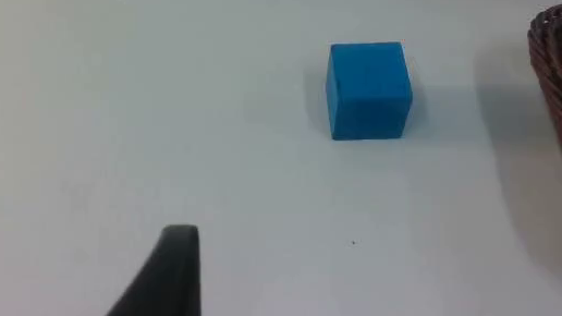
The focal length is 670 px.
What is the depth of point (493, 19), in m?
0.544
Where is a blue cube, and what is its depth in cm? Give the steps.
Position in the image: (369, 89)
Edge pixels: (367, 44), (370, 139)
Span in pixels = sqrt((370 - 367)**2 + (139 - 44)**2) = 95 px
Actual span ~ 6.7 cm
Distance from the camera = focal length * actual span / span in pixels = 670 * 6.7 / 95 = 47.3 cm
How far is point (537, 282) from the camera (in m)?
0.403
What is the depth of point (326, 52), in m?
0.530
